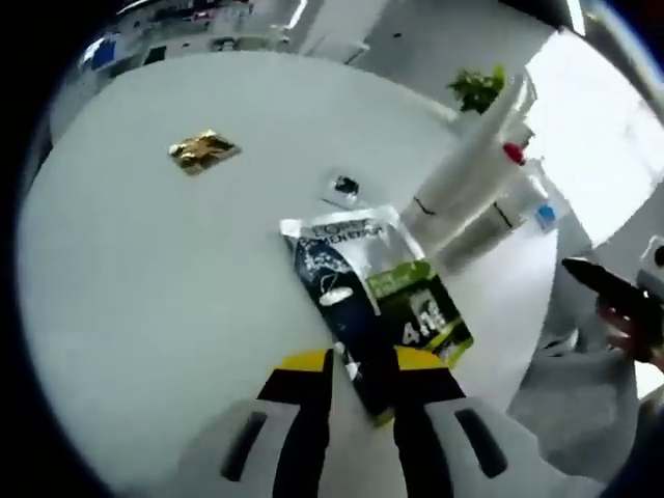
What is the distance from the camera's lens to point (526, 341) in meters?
0.211

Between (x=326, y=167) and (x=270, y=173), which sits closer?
(x=270, y=173)

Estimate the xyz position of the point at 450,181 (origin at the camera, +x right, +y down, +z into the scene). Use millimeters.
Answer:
(80, -61, 162)

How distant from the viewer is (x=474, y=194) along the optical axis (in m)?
0.178

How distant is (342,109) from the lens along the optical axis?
0.347 metres

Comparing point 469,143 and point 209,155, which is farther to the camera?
point 209,155

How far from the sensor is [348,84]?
19.53 inches

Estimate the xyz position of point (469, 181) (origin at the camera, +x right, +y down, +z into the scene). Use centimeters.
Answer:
(9.7, -6.3, 15.9)

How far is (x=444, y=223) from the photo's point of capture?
0.669 feet

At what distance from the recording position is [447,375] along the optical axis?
7.6 cm

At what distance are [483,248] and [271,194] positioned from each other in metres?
0.194

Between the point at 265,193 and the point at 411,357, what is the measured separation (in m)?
0.166

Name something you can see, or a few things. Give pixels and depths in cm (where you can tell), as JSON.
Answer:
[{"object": "small gold wrapper", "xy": [205, 149], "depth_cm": 17.2}, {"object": "small dark-printed packet", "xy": [342, 189], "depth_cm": 21.4}, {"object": "white table", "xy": [136, 269]}]

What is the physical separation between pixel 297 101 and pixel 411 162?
0.741ft

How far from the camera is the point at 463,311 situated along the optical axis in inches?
7.52

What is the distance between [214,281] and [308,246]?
7.3 centimetres

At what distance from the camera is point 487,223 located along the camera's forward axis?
16.3cm

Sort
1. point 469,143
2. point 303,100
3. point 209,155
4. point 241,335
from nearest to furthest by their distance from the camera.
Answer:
point 241,335
point 469,143
point 209,155
point 303,100
